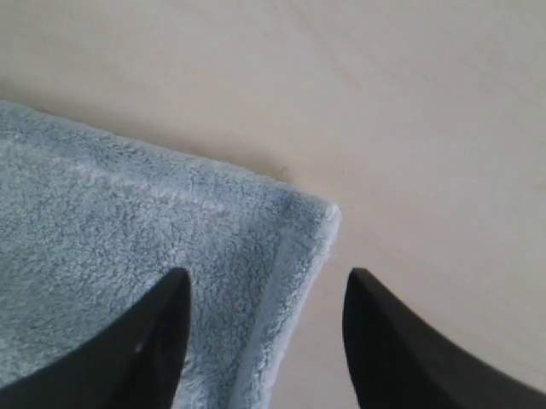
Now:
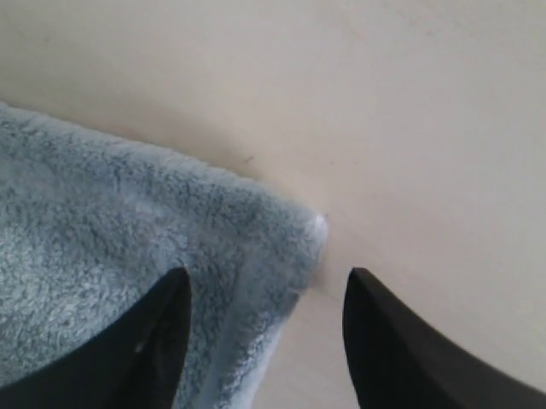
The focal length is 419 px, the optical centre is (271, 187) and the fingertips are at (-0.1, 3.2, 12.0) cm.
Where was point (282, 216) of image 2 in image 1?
[309, 205]
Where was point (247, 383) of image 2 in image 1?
[285, 328]
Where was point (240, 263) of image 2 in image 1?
[278, 243]
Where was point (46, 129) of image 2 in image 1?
[144, 149]
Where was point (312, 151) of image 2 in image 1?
[328, 162]
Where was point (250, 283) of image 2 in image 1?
[286, 255]
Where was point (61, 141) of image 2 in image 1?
[155, 157]
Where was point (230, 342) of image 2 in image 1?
[272, 299]
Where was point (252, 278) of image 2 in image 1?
[287, 252]
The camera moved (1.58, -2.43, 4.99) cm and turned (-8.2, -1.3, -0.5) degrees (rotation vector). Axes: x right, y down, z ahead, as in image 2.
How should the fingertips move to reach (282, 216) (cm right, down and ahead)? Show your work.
Match in image 1: (309, 205)
Lens distortion: small
Without the rotation = (309, 205) rotated by (8.2, 1.3, 0.5) degrees = (319, 145)
Shift in y = 145 - 216 = -71 px
Pixels from centre = 145 - 187 = -42 px
Depth = (focal length * move down - pixels from centre * move ahead) / shift = (419 * (-2.43) - (-42) * 4.99) / (-71) = (-1018.17 - (-209.58)) / (-71) = -808.59 / (-71) = 11.4 cm
Right of the camera = (x - centre x) * depth / focal length = (282 - 271) * 11.4 / 419 = 0.3 cm
Down from the camera = (y - centre y) * depth / focal length = (216 - 187) * 11.4 / 419 = 0.8 cm
From the fingertips = (right, down, depth) - fingertips = (0.3, 0.8, 11.4) - (-0.1, 3.2, 12.0) = (0.4, -2.4, -0.6) cm
If I closed now, would that point be between the fingertips? no
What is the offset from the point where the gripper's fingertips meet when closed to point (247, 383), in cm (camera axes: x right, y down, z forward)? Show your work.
Match in image 1: (285, 328)
Lens distortion: small
Without the rotation = (285, 328) rotated by (8.2, 1.3, 0.5) degrees = (293, 264)
Shift in y = 264 - 383 = -119 px
Pixels from centre = 264 - 187 = 77 px
Depth = (focal length * move down - pixels from centre * move ahead) / shift = (419 * (-2.43) - 77 * 4.99) / (-119) = (-1018.17 - 384.23) / (-119) = -1402.4 / (-119) = 11.8 cm
Right of the camera = (x - centre x) * depth / focal length = (247 - 271) * 11.8 / 419 = -0.7 cm
Down from the camera = (y - centre y) * depth / focal length = (383 - 187) * 11.8 / 419 = 5.5 cm
From the fingertips = (right, down, depth) - fingertips = (-0.7, 5.5, 11.8) - (-0.1, 3.2, 12.0) = (-0.6, 2.3, -0.2) cm
If I closed now, would that point be between the fingertips? no
